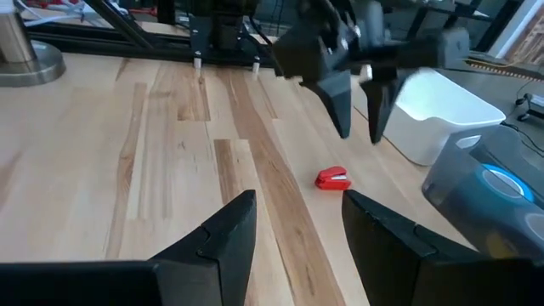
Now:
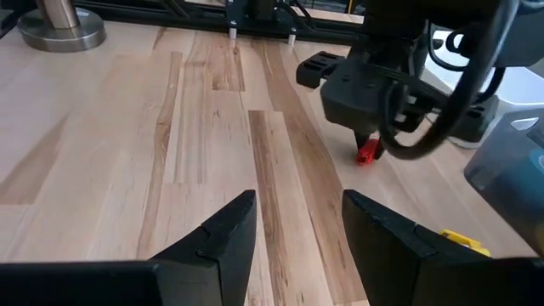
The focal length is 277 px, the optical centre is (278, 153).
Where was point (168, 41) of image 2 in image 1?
[132, 72]
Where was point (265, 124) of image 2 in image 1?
[231, 153]
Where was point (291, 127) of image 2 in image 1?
[257, 155]
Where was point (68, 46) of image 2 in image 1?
[23, 80]
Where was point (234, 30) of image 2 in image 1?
[198, 59]
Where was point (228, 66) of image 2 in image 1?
[193, 96]
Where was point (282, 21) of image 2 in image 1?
[246, 50]
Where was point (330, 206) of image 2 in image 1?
[297, 233]
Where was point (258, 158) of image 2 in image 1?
[225, 188]
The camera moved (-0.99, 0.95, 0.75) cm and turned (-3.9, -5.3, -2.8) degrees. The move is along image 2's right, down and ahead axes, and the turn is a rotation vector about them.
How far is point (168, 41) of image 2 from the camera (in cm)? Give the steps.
Same point in image 1: (132, 72)
Lens distortion: small
Without the rotation = (132, 72) rotated by (3.9, 5.3, 2.8) degrees = (165, 49)
Parallax in y = 49 - 41 = 8 px, too small to triangulate
Depth by eye ≈ 43.5 cm
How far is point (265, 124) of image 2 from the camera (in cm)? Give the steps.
Same point in image 1: (231, 153)
Lens distortion: small
Without the rotation = (231, 153) rotated by (3.9, 5.3, 2.8) degrees = (257, 133)
Parallax in y = 133 - 124 = 9 px, too small to triangulate
Depth by eye ≈ 33.6 cm
